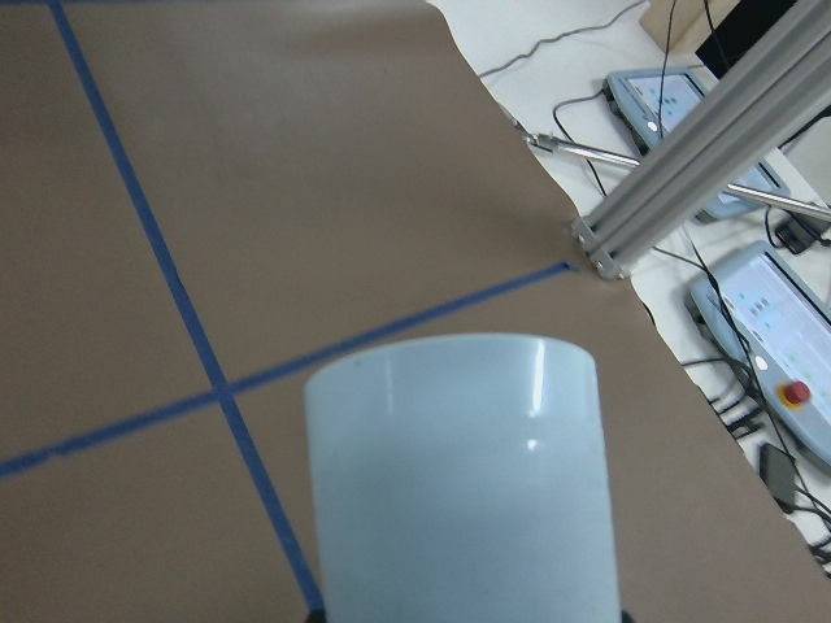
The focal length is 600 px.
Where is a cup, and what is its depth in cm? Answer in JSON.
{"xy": [462, 479], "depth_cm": 15.3}
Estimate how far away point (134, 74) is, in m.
0.51
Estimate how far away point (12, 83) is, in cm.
46.7
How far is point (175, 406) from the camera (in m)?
0.39
